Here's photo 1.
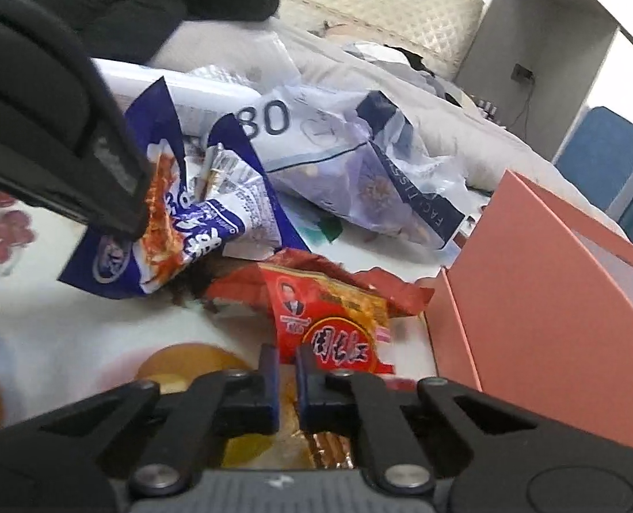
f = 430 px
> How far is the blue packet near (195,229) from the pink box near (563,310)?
Around 17.8 cm, point to point.
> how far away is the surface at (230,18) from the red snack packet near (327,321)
The distance is about 52.4 cm.
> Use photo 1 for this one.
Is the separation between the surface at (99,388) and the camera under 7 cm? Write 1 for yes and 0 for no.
0
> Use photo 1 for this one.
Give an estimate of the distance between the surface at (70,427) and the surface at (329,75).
approx 55.5 cm
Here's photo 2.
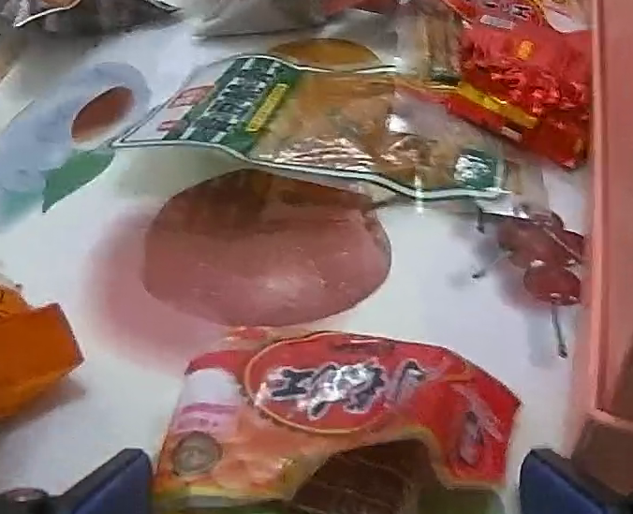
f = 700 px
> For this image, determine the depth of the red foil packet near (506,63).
It's 26.1 cm away.
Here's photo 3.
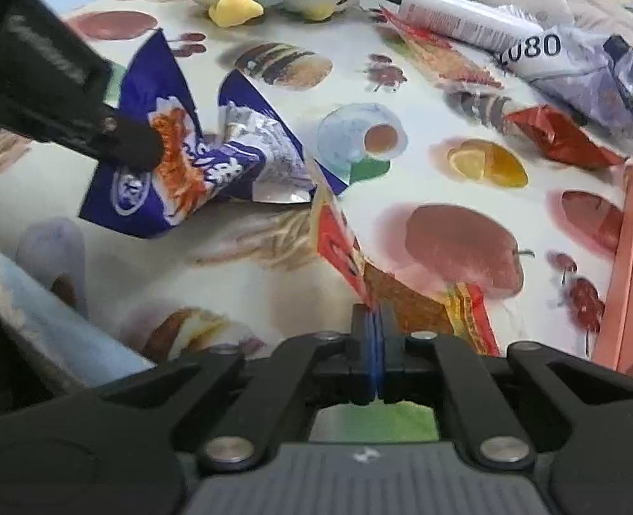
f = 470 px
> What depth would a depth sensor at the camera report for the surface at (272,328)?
Approximately 22.5 cm.
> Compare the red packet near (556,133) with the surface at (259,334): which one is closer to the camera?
The surface at (259,334) is nearer the lens.
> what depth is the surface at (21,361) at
Roughly 23.8 cm from the viewpoint.
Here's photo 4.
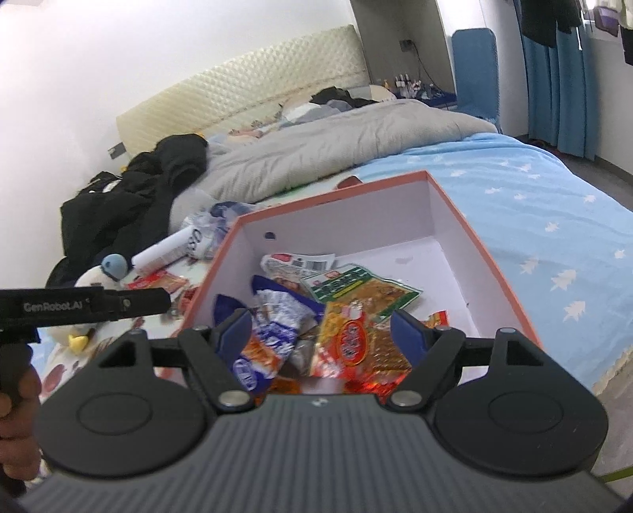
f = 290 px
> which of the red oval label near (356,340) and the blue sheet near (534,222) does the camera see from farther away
Looks like the blue sheet.
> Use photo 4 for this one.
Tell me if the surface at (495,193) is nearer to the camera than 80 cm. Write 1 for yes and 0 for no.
1
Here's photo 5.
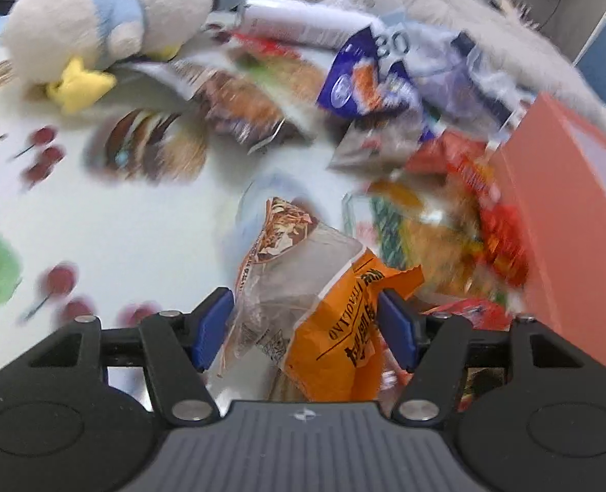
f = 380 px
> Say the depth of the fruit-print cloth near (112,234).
Approximately 22.8 cm.
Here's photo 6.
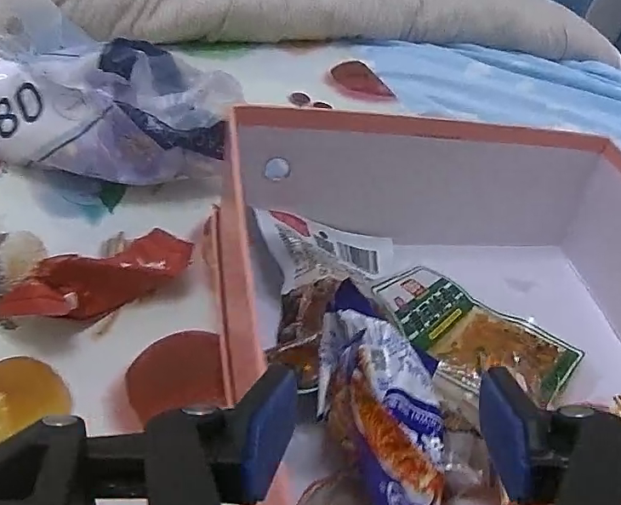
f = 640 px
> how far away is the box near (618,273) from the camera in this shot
Maybe 46.1 cm.
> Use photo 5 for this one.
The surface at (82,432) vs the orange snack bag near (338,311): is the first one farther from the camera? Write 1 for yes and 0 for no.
0
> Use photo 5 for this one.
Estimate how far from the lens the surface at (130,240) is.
22.9 cm from the camera.
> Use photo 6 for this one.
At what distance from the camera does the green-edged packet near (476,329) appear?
It's roughly 43.5 cm from the lens.
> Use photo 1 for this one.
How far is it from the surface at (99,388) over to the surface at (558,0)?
~222.0 cm
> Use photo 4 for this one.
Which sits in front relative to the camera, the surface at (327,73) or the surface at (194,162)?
The surface at (194,162) is nearer the lens.
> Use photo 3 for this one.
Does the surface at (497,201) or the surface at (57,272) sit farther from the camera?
The surface at (497,201) is farther.
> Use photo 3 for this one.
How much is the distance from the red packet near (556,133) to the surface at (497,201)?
I get 12.6 cm.
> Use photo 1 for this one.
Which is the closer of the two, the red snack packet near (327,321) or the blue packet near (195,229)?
Going with the red snack packet.
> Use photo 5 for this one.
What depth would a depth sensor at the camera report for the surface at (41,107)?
Around 26.7 cm.
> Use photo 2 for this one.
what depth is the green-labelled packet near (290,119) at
I'd say 26.9 cm.
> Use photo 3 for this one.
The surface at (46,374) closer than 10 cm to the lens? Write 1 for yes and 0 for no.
0
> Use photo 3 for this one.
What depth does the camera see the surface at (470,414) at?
Its depth is about 6.6 cm.
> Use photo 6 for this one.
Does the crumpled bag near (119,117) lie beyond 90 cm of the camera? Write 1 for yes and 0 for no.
0
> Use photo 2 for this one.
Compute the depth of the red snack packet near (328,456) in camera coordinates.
The depth is 12.8 cm.
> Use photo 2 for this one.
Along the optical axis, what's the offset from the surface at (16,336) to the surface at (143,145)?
Roughly 8.6 cm farther from the camera.
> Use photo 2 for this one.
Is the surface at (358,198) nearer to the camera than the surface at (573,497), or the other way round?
The surface at (573,497) is nearer the lens.
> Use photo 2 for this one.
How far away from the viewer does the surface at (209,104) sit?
The camera is 27.5 cm from the surface at (209,104).
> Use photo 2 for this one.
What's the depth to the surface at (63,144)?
28.5 cm, roughly.
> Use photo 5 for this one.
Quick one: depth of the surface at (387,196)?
About 33.6 cm from the camera.
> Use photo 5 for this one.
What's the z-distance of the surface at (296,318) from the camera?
Depth: 13.3 cm.
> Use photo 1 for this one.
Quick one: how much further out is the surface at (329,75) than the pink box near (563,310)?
Roughly 37.8 cm farther from the camera.
